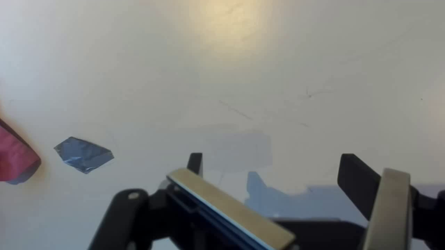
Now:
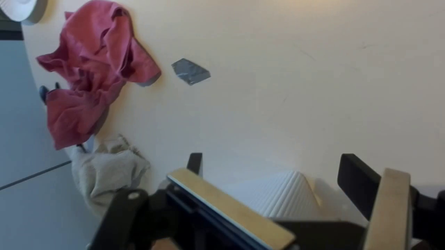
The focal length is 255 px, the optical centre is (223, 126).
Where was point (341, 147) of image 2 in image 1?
hidden
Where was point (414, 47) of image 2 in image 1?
[370, 90]
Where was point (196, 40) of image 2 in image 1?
[86, 109]
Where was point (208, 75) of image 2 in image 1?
[111, 156]
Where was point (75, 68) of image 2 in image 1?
out of view
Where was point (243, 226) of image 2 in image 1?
on the gripper
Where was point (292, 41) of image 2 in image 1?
[217, 98]
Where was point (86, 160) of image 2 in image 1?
out of view
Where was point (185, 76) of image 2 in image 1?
[77, 161]
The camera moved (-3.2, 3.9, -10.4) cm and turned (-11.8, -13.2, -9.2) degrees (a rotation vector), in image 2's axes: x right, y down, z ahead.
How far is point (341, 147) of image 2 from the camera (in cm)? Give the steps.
Match in image 1: hidden, so can't triangulate
Depth ≈ 34.1 cm
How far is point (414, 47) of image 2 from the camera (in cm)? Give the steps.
Match in image 1: (370, 90)
Lens distortion: small
Without the rotation = (370, 90) rotated by (11.8, 13.2, 9.2) degrees = (482, 57)
Disparity in x = 482 − 414 = 68 px
Pixels from centre = 482 − 223 = 259 px
Depth = (focal length × move right − pixels from centre × move ahead) ÷ disparity = (255 × (-3.2) − 259 × (-10.4)) ÷ 68 = (-816 − (-2693.6)) ÷ 68 = 1877.6 ÷ 68 = 27.6 cm
